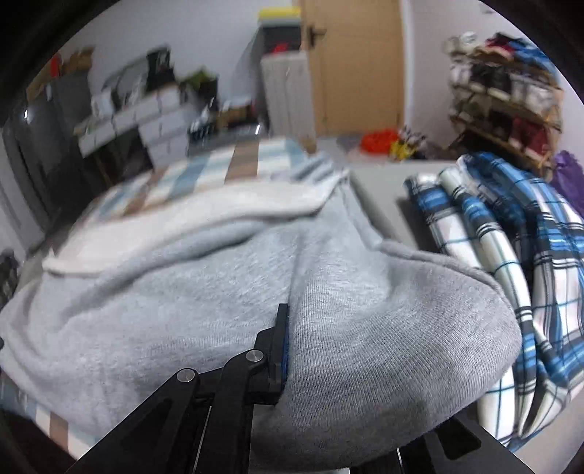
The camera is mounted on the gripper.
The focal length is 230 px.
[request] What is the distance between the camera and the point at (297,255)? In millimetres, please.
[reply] 153 millimetres from the camera.
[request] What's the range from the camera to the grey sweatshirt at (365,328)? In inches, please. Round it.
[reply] Somewhere near 4 inches.
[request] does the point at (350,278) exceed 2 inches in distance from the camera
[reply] Yes.
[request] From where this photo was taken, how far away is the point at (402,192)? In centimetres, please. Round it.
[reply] The point at (402,192) sits about 23 centimetres away.
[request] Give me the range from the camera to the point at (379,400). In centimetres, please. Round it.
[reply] Its depth is about 6 centimetres.
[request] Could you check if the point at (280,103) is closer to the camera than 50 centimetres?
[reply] No.
